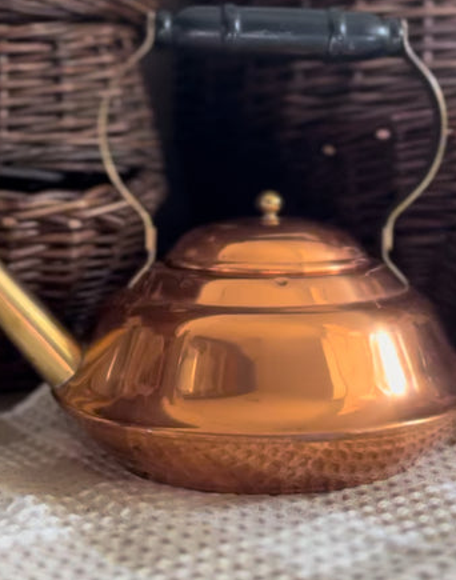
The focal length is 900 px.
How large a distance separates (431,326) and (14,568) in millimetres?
258

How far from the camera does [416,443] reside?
464 mm

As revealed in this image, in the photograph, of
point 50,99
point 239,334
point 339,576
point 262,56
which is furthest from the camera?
point 262,56

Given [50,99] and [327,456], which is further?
[50,99]

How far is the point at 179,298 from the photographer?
0.48 m

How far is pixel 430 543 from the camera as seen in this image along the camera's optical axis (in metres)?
0.41

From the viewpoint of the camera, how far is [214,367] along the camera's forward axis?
1.47 feet

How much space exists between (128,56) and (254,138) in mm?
139

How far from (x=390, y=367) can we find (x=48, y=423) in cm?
23

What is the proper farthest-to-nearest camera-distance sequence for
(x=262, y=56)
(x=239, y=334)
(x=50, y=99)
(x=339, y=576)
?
(x=262, y=56) → (x=50, y=99) → (x=239, y=334) → (x=339, y=576)

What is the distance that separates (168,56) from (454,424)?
0.50m

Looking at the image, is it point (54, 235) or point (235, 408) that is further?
point (54, 235)

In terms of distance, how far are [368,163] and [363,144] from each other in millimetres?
14

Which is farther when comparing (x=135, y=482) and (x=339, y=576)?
(x=135, y=482)

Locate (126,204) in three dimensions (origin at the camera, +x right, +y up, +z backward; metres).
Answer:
(-0.07, 0.06, -0.61)

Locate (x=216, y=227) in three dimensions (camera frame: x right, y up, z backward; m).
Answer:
(-0.01, 0.04, -0.52)

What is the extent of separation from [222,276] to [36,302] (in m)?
0.11

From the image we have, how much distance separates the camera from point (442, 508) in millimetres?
456

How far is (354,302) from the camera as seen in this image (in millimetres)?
484

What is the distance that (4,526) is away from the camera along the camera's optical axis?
17.1 inches

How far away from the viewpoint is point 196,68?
2.57 ft

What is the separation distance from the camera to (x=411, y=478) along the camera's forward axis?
0.49 metres

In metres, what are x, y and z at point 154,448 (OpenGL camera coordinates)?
(-0.04, -0.08, -0.45)
